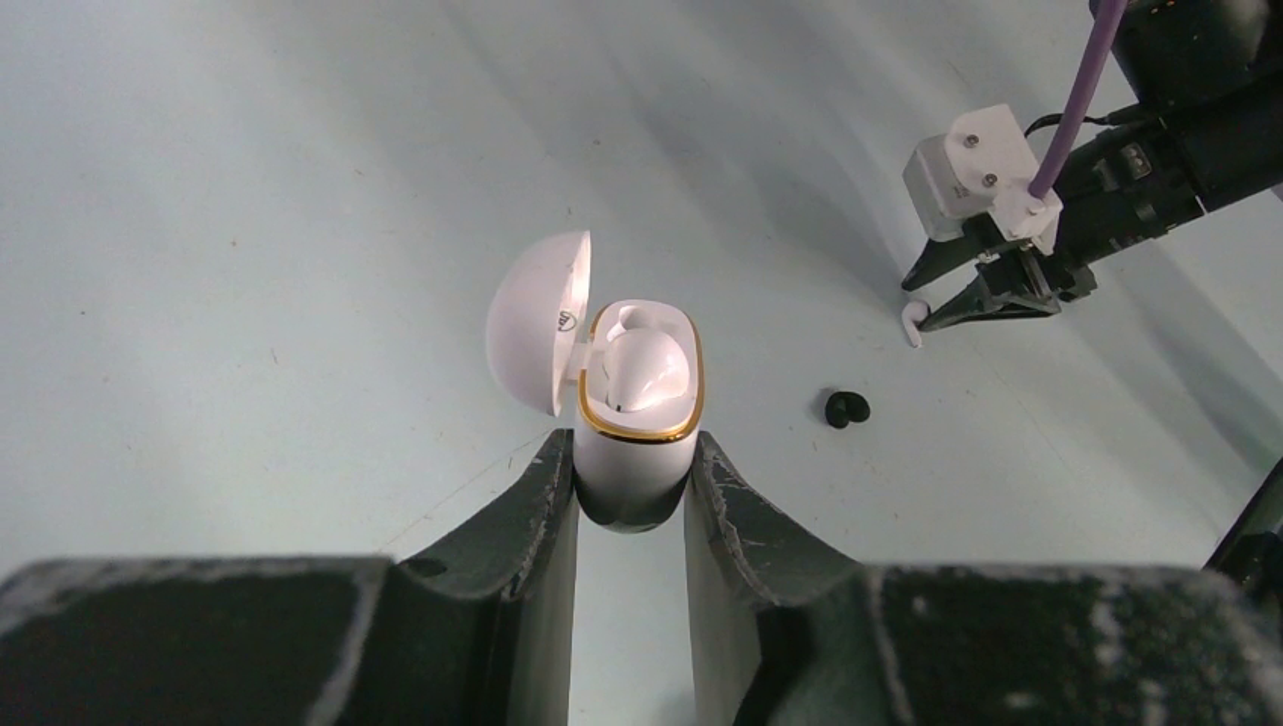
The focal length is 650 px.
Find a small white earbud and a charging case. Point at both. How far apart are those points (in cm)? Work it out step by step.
Small white earbud: pixel (643, 362), depth ≈ 11.1 cm
Charging case: pixel (545, 347), depth ≈ 10.7 cm
Offset across the image ≈ 1.6 cm
Depth offset = 11.1 − 10.7 = 0.4 cm
Straight-line distance = √(offset across the image² + depth offset²) = √(1.6² + 0.4²) = 1.6 cm
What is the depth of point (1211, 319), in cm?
52.4
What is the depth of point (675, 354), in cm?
11.4
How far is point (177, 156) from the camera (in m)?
0.34
